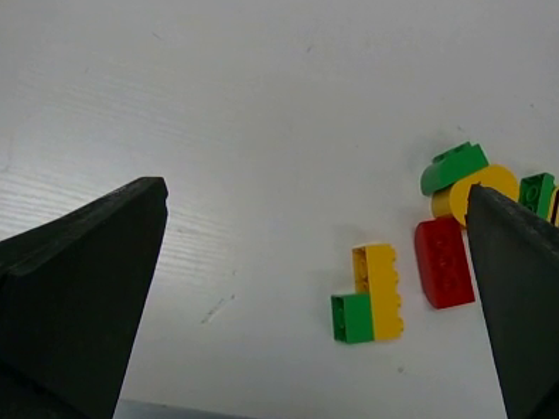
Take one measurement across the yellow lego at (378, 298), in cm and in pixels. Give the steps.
Real size ≈ 6.1 cm
Edges: (373, 246), (383, 338)
Apparent size = √((383 − 373)² + (338 − 246)²) = 93 px
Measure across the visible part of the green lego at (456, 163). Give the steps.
Real size ≈ 5.3 cm
Edges: (420, 183), (481, 150)
Apparent size = √((481 − 420)² + (183 − 150)²) = 69 px
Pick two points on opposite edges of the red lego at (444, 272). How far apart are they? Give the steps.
Real size ≈ 6.4 cm
Edges: (434, 219), (451, 306)
Apparent size = √((451 − 434)² + (306 − 219)²) = 89 px
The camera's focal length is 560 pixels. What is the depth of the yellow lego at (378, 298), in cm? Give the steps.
Distance from the camera = focal length × real size / apparent size = 560 × 6.1 / 93 = 36.7 cm
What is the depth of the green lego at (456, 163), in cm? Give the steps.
Distance from the camera = focal length × real size / apparent size = 560 × 5.3 / 69 = 43.0 cm
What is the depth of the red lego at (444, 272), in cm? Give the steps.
Distance from the camera = focal length × real size / apparent size = 560 × 6.4 / 89 = 40.3 cm
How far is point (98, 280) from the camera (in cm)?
10.8
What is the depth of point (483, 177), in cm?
42.4
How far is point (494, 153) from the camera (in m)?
0.47
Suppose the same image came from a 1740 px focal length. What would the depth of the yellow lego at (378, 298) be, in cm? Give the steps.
Distance from the camera = focal length × real size / apparent size = 1740 × 6.1 / 93 = 114.1 cm
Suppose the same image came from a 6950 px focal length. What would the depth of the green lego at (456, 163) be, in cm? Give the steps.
Distance from the camera = focal length × real size / apparent size = 6950 × 5.3 / 69 = 533.8 cm
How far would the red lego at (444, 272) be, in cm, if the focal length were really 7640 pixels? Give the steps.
Distance from the camera = focal length × real size / apparent size = 7640 × 6.4 / 89 = 549.4 cm
